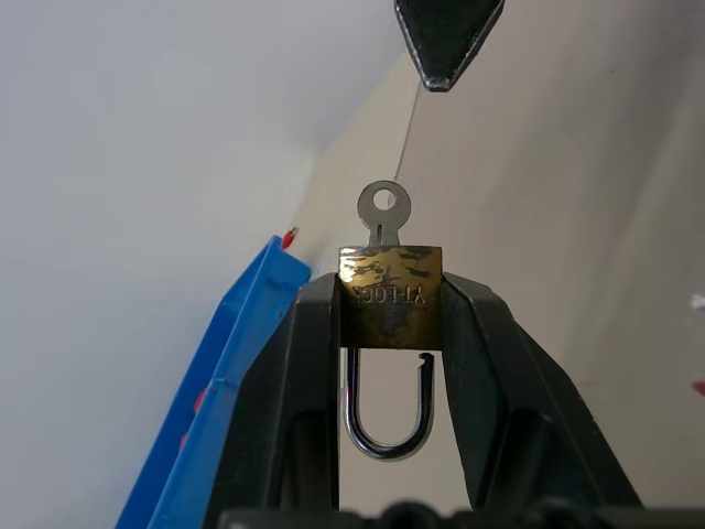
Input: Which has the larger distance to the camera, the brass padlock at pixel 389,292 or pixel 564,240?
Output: pixel 564,240
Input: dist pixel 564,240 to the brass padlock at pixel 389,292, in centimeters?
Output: around 11.9cm
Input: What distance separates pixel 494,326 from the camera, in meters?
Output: around 0.072m
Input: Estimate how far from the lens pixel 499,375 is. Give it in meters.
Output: around 0.063m
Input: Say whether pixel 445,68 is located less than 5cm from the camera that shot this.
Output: no
